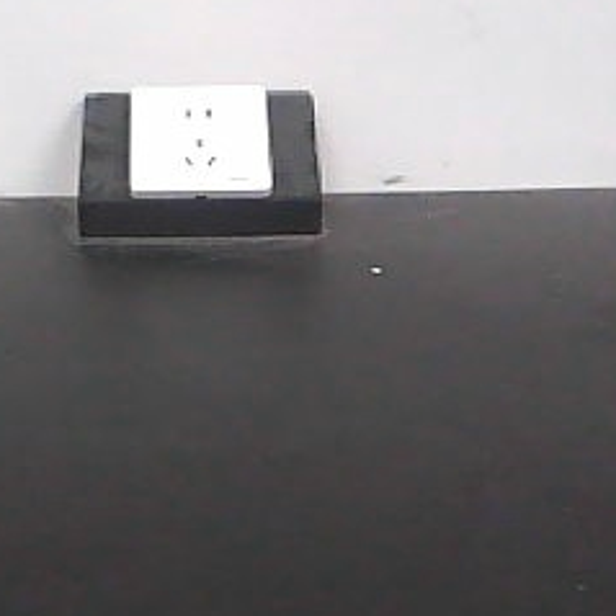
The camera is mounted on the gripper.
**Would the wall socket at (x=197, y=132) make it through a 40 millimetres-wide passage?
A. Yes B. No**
B

